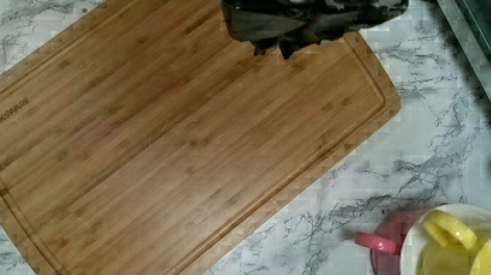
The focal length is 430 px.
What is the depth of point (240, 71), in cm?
47.2
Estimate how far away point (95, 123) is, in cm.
46.3
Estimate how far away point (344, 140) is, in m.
0.466
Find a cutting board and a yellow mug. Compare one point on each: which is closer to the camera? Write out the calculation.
Cutting board: pixel (175, 147), depth ≈ 45.8 cm
Yellow mug: pixel (450, 260), depth ≈ 32.9 cm
Depths: 32.9 < 45.8
Closer to the camera: yellow mug
